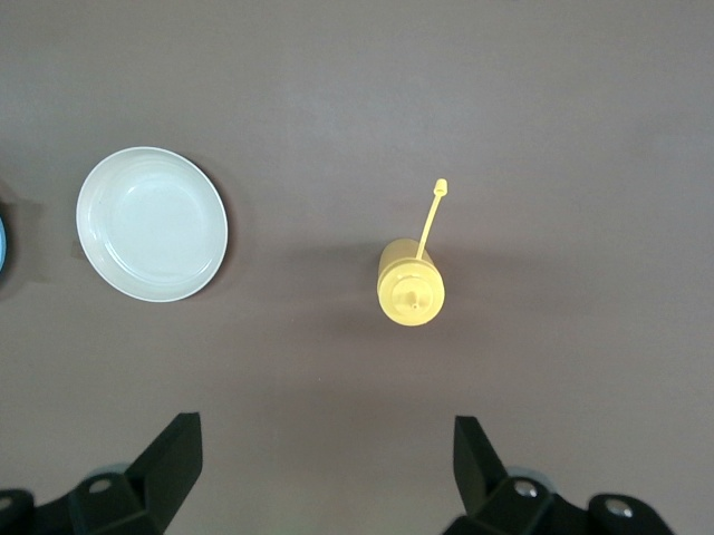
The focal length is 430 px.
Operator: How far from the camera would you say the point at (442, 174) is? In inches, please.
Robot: approximately 21.1 in
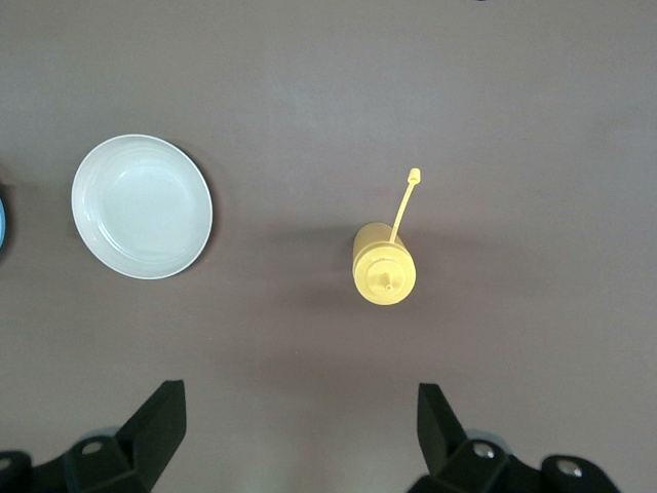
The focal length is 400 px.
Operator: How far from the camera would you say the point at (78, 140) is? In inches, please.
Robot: approximately 21.7 in
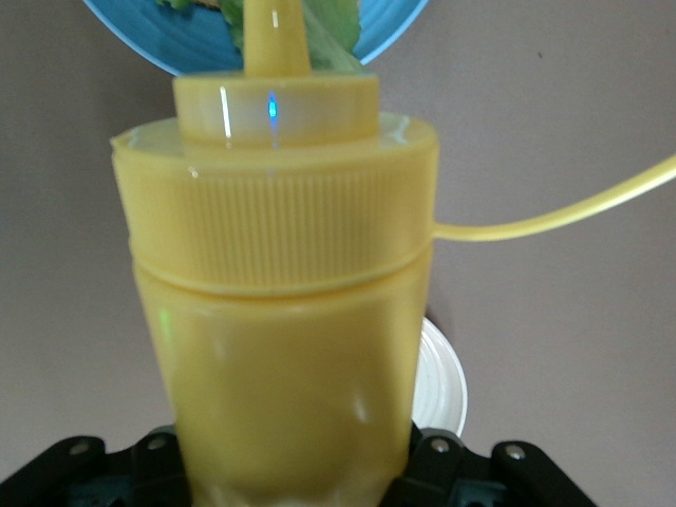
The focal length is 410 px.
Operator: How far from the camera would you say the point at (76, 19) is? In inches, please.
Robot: approximately 8.5 in
